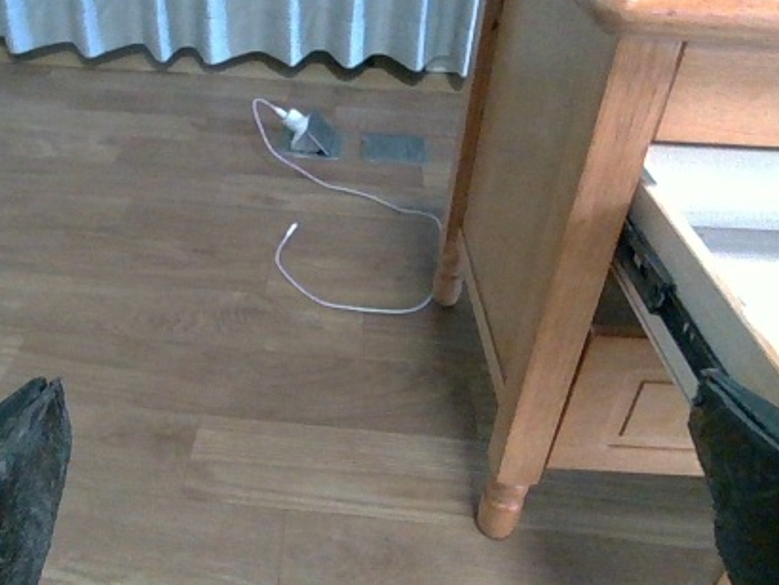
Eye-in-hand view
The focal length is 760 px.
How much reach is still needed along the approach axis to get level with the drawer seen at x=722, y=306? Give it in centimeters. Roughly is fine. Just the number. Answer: 25
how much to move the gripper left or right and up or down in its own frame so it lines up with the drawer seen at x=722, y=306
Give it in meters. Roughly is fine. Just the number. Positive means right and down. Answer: [+0.21, +0.15]
